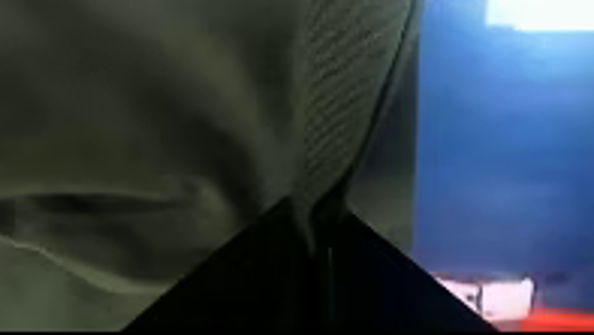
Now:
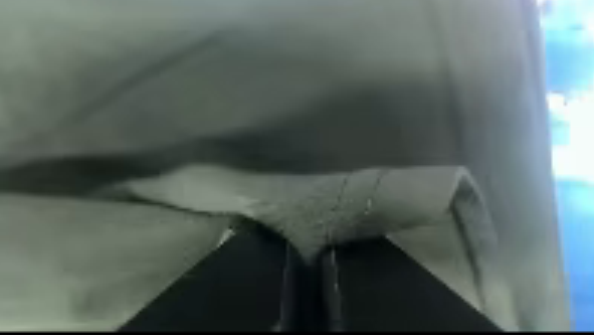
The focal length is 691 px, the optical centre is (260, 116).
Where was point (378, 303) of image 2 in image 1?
on the gripper
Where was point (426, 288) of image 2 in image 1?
on the gripper
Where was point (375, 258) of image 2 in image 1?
on the gripper
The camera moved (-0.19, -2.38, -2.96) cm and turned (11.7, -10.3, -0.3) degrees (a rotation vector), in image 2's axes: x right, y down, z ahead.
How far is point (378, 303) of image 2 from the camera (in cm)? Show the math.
In image 1: it moves with the camera, so can't triangulate
Depth by eye ≈ 11.1 cm
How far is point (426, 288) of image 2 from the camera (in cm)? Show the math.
In image 1: it moves with the camera, so can't triangulate
Depth by eye ≈ 11.5 cm
